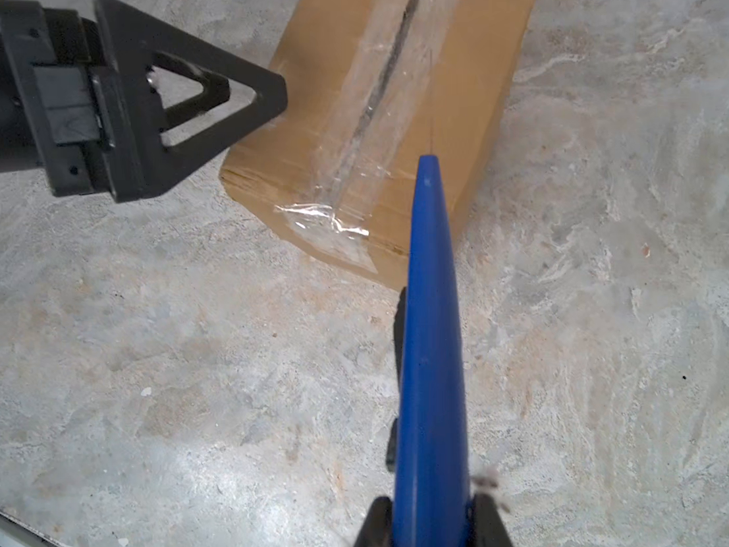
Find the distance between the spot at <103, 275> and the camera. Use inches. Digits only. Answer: 17.2
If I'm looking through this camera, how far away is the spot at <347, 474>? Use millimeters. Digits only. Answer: 368
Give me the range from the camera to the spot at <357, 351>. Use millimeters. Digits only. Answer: 384
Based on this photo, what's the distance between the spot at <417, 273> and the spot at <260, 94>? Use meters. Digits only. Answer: 0.156
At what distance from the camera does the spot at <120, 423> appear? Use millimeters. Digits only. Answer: 410
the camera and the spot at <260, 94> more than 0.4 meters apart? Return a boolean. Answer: false
